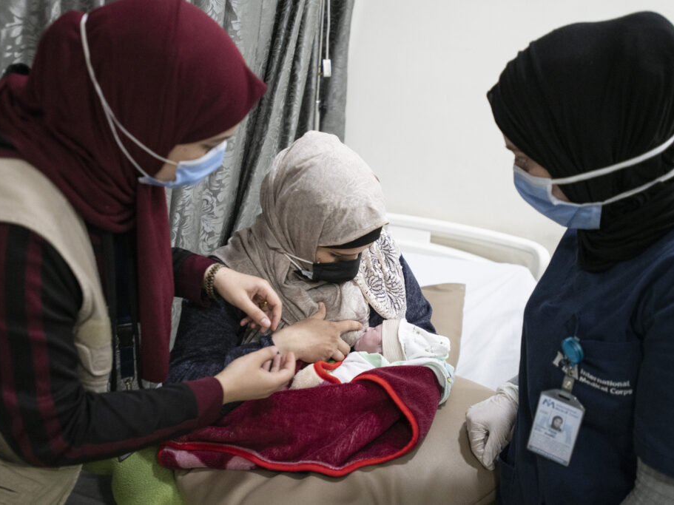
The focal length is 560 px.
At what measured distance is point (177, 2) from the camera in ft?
3.14

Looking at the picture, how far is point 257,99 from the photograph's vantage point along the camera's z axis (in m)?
1.08

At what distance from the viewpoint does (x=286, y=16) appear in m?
2.23

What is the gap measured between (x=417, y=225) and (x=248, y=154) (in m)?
1.12

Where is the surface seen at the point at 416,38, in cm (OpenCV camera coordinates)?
(43, -115, 299)

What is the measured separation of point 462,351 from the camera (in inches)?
85.3

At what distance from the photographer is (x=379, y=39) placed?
3.05m

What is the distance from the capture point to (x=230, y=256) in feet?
5.42

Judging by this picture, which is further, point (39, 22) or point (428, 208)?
point (428, 208)

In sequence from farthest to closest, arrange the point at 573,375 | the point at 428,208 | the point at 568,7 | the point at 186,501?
the point at 428,208
the point at 568,7
the point at 186,501
the point at 573,375

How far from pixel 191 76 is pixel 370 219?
0.73 metres

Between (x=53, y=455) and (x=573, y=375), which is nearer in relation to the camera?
(x=53, y=455)

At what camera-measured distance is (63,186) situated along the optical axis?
911 mm

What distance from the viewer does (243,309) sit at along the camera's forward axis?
136cm

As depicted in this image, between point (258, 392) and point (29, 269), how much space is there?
0.51 meters

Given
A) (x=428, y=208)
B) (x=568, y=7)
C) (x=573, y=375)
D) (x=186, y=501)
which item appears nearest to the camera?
(x=573, y=375)

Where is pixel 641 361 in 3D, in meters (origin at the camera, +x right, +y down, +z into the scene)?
(0.55, 0.20, 1.00)

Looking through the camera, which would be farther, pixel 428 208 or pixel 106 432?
pixel 428 208

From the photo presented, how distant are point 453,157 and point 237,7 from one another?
65.6 inches

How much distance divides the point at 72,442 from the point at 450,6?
9.00ft

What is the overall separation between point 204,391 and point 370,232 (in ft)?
2.33

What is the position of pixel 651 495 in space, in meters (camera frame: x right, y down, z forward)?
(0.55, 0.42, 0.97)

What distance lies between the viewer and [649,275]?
97 cm
